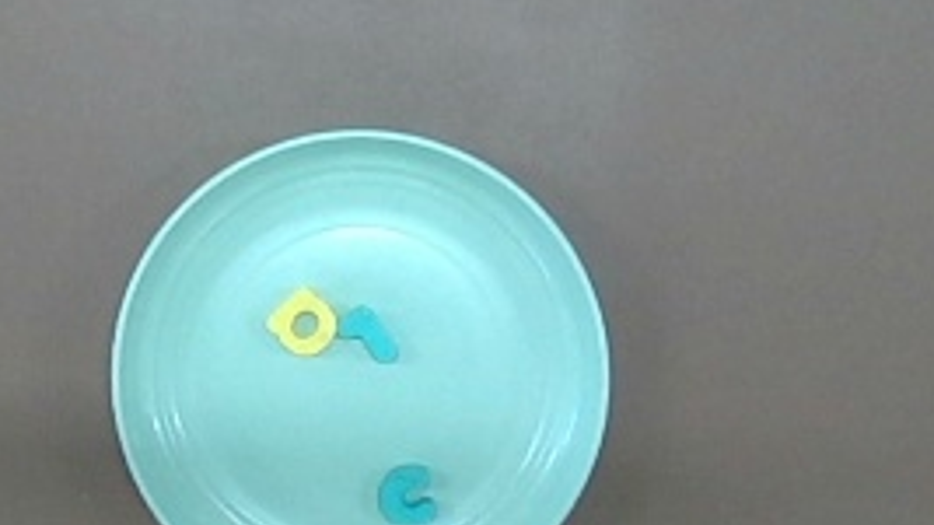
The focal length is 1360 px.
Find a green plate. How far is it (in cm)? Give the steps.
Pixel: (358, 334)
Opposite edges: (113, 376), (606, 376)
Span in the image = 606 - 113 = 493 px
Actual span ≈ 19.6 cm
Distance from the camera = focal length * actual span / span in the image = 1360 * 19.6 / 493 = 54.1 cm
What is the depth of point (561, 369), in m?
0.546
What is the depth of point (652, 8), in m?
0.552
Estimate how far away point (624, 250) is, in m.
0.558
